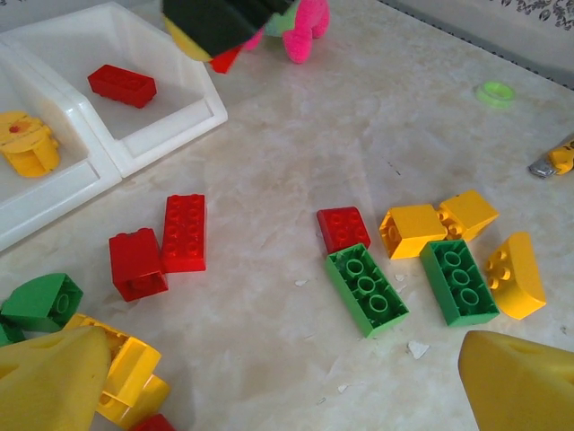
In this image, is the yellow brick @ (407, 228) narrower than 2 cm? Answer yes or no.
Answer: No
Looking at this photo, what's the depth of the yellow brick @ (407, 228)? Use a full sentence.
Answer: The camera sees the yellow brick @ (407, 228) at a depth of 27.9 cm.
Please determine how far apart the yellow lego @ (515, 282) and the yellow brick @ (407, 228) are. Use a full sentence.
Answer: The direct distance between the yellow lego @ (515, 282) and the yellow brick @ (407, 228) works out to 8.5 cm.
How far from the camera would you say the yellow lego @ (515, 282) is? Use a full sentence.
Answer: The range from the camera to the yellow lego @ (515, 282) is 25.7 cm.
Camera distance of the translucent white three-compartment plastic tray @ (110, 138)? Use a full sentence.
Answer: The translucent white three-compartment plastic tray @ (110, 138) appears at a camera distance of 28.7 cm.
